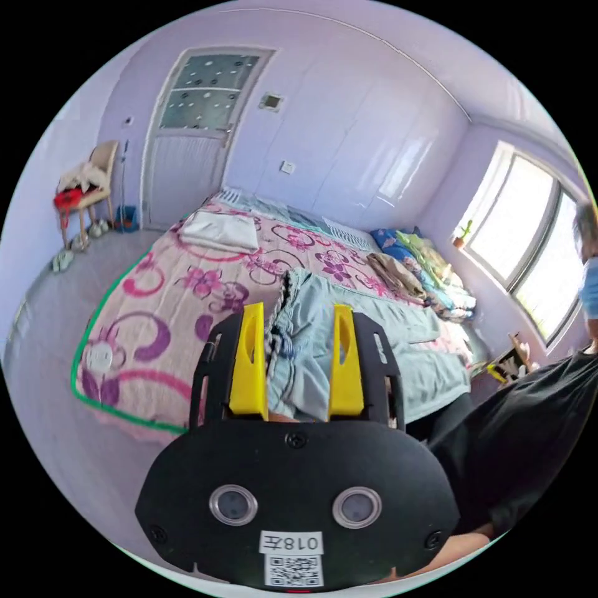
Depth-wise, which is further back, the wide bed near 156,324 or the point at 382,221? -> The point at 382,221.
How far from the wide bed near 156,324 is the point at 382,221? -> 324 cm.
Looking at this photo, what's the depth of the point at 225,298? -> 66 cm.
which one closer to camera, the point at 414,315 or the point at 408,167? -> The point at 414,315.
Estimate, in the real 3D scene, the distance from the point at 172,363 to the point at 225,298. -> 33 cm.
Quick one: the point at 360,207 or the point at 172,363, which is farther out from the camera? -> The point at 360,207.
